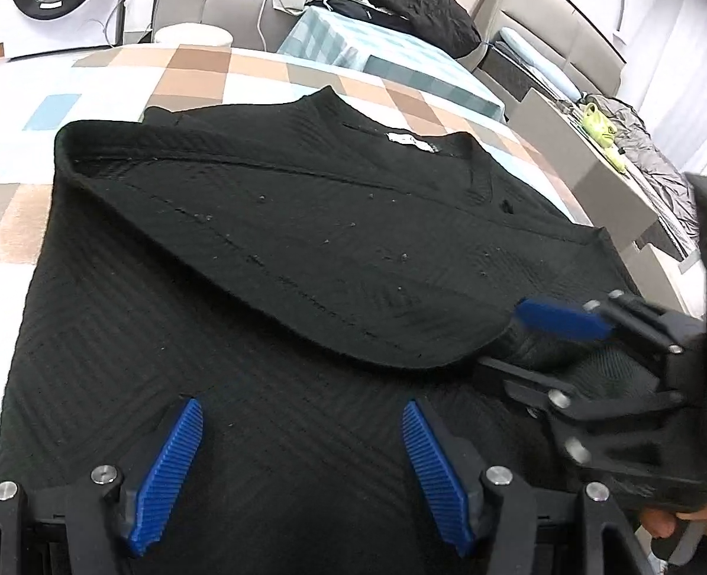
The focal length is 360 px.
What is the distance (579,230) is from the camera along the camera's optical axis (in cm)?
42.1

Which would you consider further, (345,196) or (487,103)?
(487,103)

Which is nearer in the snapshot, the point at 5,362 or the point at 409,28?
the point at 5,362

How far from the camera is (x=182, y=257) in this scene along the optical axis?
155 mm

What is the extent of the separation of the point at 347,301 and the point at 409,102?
15.75 inches

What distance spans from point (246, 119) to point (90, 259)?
191mm

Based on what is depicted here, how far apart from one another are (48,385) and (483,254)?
1.024ft

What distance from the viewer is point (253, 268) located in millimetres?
173

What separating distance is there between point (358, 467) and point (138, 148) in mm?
223

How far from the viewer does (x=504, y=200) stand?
0.384 meters

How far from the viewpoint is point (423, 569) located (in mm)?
128

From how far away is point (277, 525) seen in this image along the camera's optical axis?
12.1 centimetres

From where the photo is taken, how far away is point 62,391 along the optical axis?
111mm

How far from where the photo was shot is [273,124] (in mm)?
289

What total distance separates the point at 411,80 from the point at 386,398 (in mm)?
1122

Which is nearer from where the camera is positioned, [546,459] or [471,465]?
[471,465]

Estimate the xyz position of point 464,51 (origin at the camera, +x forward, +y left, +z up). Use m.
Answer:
(1.508, -0.600, 1.183)

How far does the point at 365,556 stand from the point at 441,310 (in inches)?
5.48

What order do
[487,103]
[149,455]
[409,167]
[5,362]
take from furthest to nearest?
[487,103]
[409,167]
[5,362]
[149,455]

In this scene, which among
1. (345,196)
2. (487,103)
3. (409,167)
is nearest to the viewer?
(345,196)

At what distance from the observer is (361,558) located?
12.4cm

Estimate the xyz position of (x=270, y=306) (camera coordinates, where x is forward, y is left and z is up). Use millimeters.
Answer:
(165, 38, -9)

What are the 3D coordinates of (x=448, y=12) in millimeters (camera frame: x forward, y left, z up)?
(1365, -512, 1334)
